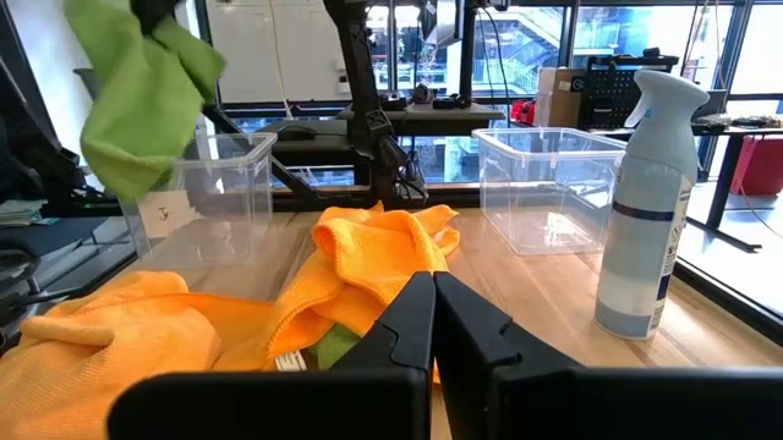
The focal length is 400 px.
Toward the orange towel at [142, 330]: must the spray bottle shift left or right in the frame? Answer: Left.
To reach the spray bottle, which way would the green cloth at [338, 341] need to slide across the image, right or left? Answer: Right.
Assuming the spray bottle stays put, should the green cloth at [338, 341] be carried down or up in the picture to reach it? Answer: Up.
